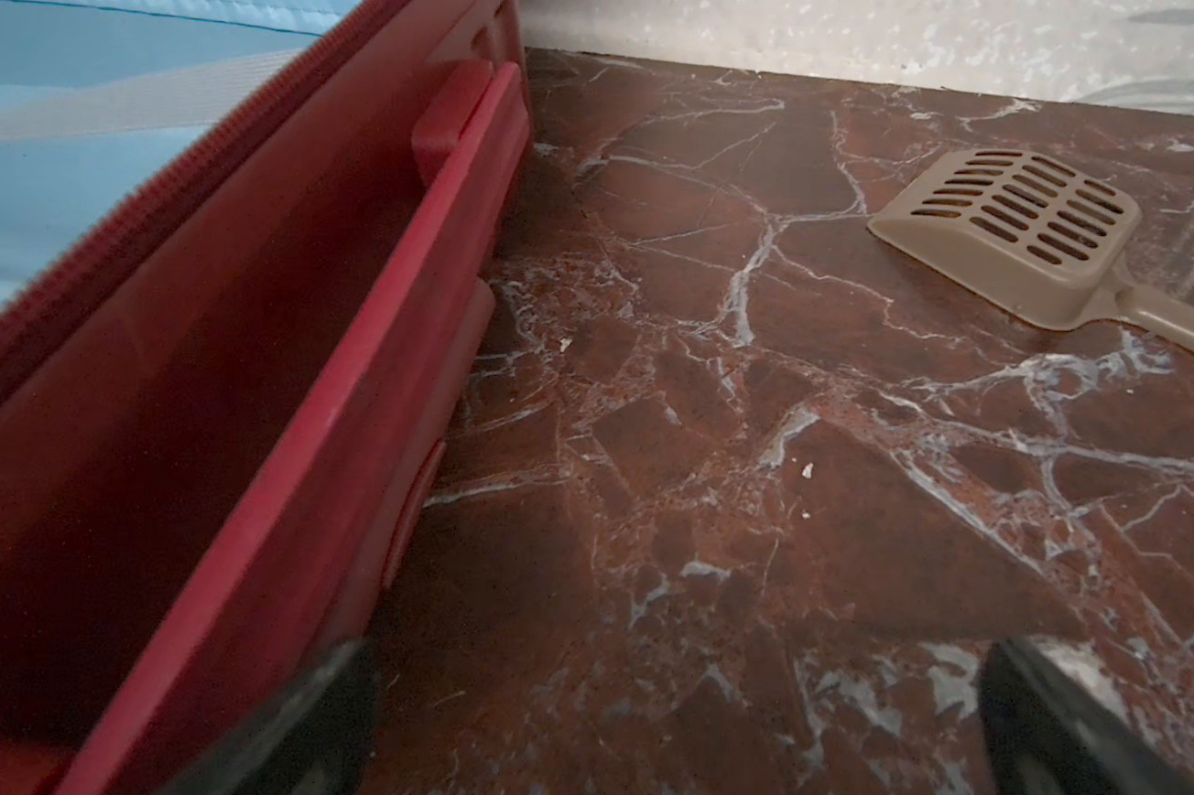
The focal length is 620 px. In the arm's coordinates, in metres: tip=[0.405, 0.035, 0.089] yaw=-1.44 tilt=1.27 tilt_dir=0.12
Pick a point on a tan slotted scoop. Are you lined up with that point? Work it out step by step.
Tan slotted scoop: pixel (1008, 221)
Where the gripper would land if it went straight down: (668, 788)
Error right in the picture: about 0.146 m
Error up in the picture: about 0.189 m
Picture right, in the arm's axes = (cos(yaw), sin(yaw)) = (cos(-1.44), sin(-1.44)) = (0.130, -0.991)
Picture up, in the arm's axes = (-sin(yaw), cos(yaw)) = (0.991, 0.130)
Move = error right * picture right + error up * picture up = 0.146 * (0.130, -0.991) + 0.189 * (0.991, 0.130) = (0.206, -0.120) m
Target = tip + move = (0.405, 0.035) + (0.206, -0.120) = (0.611, -0.085) m
Distance to move = sqrt(0.206^2 + (-0.120)^2) = 0.238 m
Lined up (within 0.02 m)? 0.238 >= 0.02, so no
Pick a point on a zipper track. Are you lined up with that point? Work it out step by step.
Zipper track: pixel (141, 218)
Where the gripper would land if it went straight down: (668, 788)
Error right in the picture: about -0.081 m
Error up in the picture: about 0.041 m
Picture right, in the arm's axes = (cos(yaw), sin(yaw)) = (cos(-1.44), sin(-1.44)) = (0.130, -0.991)
Picture up, in the arm's axes = (-sin(yaw), cos(yaw)) = (0.991, 0.130)
Move = error right * picture right + error up * picture up = -0.081 * (0.130, -0.991) + 0.041 * (0.991, 0.130) = (0.030, 0.086) m
Target = tip + move = (0.405, 0.035) + (0.030, 0.086) = (0.435, 0.121) m
Distance to move = sqrt(0.030^2 + 0.086^2) = 0.091 m
Lined up (within 0.02 m)? 0.091 >= 0.02, so no
